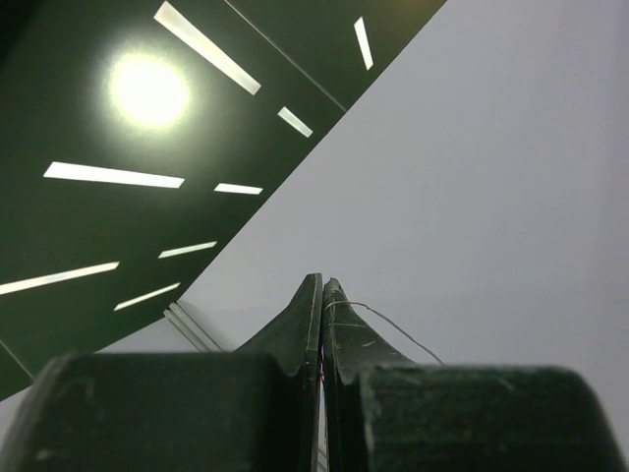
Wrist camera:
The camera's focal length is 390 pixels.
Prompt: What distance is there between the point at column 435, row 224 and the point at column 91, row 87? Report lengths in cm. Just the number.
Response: 151.3

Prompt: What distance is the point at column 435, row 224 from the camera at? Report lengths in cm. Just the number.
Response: 73.0

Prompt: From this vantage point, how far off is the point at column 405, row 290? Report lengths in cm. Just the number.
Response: 74.9

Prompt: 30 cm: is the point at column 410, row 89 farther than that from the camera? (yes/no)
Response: yes

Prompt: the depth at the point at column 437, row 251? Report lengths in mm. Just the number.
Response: 733

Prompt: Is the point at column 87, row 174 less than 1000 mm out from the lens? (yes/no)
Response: no

